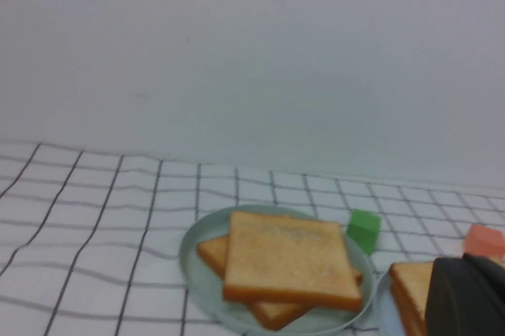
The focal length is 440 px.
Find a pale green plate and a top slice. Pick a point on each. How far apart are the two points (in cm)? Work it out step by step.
Pale green plate: at (323, 322), depth ≈ 37.9 cm
Top slice: at (288, 263), depth ≈ 38.7 cm
Offset across the image ≈ 5.7 cm
Depth offset = 38.7 - 37.9 = 0.8 cm
Straight-line distance = √(offset across the image² + depth offset²) = √(5.7² + 0.8²) = 5.8 cm
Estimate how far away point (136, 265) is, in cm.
39.3
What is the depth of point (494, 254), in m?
0.504
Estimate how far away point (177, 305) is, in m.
0.365
